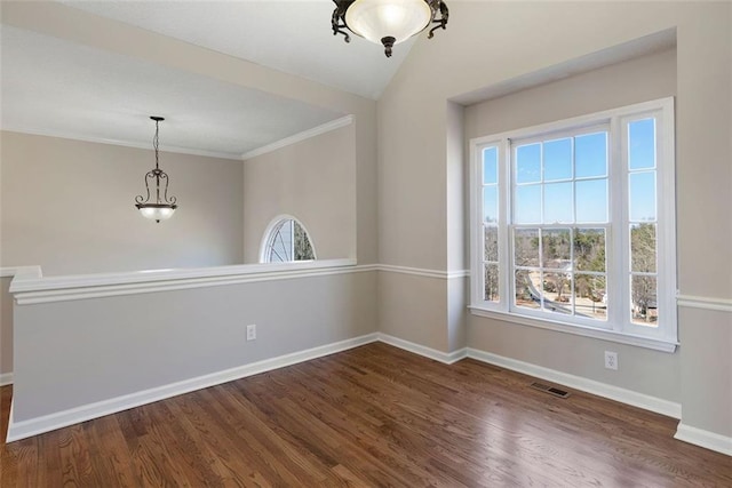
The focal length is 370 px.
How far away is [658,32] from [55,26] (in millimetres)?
3866

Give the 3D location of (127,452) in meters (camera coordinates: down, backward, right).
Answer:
(1.22, -2.18, -1.39)

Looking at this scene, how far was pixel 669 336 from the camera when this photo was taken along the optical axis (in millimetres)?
2510

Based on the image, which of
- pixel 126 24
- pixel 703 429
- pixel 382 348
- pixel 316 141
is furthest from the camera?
pixel 316 141

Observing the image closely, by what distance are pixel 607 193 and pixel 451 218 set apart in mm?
1263

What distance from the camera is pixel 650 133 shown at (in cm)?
258

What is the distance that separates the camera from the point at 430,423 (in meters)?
2.47

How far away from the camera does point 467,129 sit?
3.65 meters

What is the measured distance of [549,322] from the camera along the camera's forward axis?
312 cm

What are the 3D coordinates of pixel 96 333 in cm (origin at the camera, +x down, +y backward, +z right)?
(62, -260, -188)

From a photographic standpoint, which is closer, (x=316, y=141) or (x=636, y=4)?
(x=636, y=4)

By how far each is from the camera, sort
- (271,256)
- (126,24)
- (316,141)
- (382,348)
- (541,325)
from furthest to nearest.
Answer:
(271,256), (316,141), (382,348), (541,325), (126,24)

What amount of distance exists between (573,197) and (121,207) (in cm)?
571

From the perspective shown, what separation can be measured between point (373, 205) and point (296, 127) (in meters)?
1.57

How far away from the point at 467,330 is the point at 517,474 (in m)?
1.83

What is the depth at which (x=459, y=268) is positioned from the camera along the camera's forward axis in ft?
12.0

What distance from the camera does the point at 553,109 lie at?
10.0ft

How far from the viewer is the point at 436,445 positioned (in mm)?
2227

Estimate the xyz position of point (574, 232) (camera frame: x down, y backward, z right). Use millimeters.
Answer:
(-92, -3004, 1679)

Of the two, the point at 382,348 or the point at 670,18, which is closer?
the point at 670,18

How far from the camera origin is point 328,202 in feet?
16.1

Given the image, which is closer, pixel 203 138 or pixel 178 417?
pixel 178 417

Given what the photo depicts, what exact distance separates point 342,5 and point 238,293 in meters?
2.40
